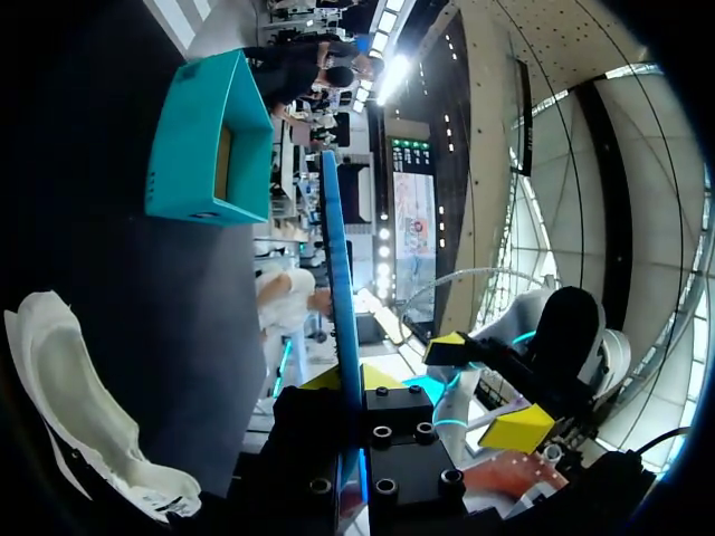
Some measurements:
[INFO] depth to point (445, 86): 5.4 m
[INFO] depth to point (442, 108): 6.2 m
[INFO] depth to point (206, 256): 0.5 m
